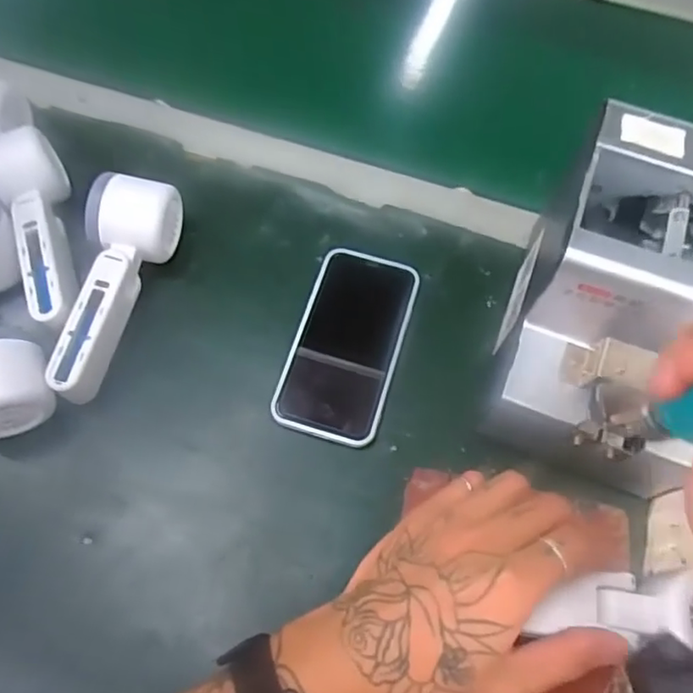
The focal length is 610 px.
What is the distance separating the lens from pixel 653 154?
0.339m

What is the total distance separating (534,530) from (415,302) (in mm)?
198

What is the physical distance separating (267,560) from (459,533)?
13.6cm

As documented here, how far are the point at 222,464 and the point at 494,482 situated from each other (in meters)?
0.174

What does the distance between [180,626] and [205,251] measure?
263mm

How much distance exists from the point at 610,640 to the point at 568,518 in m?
0.058

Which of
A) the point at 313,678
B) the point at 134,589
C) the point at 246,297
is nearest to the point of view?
the point at 313,678

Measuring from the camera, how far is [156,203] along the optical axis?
420 millimetres

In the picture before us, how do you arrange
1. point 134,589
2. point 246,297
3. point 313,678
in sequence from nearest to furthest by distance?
point 313,678
point 134,589
point 246,297

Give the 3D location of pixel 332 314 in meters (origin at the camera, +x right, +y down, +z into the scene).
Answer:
(-0.010, -0.024, 0.455)

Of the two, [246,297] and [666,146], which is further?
[246,297]

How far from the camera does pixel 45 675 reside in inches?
14.95

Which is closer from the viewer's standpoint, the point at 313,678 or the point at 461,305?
the point at 313,678

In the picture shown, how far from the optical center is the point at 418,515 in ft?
1.086

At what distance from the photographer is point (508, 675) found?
285mm

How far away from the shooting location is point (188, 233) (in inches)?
18.48

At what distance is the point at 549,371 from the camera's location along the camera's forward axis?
0.355 m

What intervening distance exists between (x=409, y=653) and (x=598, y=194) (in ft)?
0.929

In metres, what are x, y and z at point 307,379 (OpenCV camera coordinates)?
(-0.027, 0.023, 0.420)

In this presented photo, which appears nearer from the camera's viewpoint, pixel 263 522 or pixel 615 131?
pixel 615 131

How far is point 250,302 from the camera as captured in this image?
0.449 m

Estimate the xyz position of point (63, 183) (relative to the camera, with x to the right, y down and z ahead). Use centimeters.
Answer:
(-21.3, -12.3, 45.7)

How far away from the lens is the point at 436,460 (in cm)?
41.9
